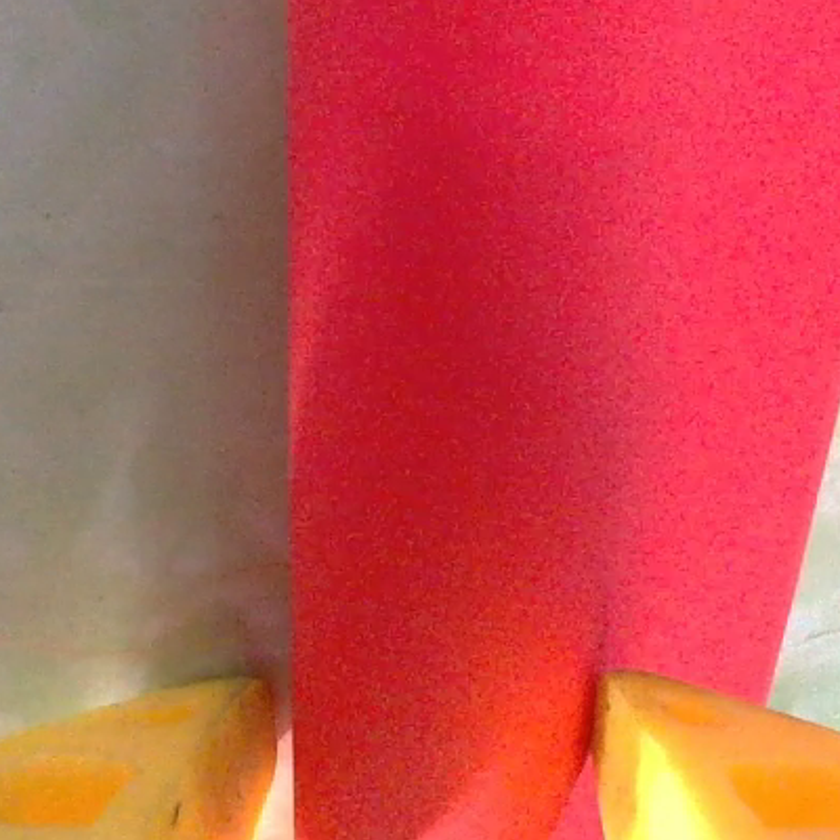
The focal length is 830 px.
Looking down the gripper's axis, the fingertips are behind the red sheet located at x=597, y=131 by 18 mm.
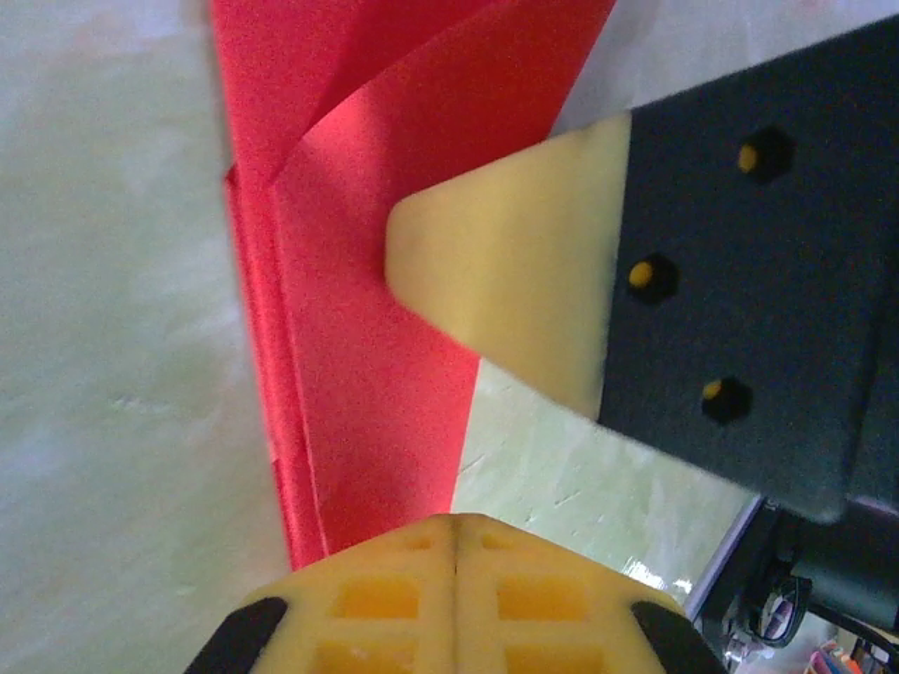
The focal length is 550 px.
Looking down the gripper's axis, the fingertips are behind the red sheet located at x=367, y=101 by 21 mm.
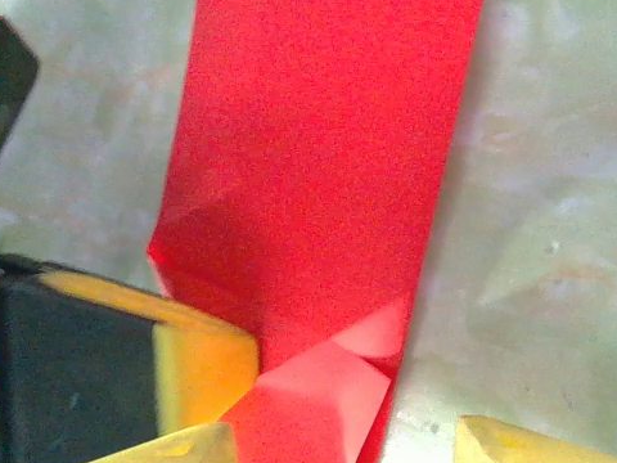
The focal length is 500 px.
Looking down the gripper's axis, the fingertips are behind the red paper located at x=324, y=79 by 85 mm.
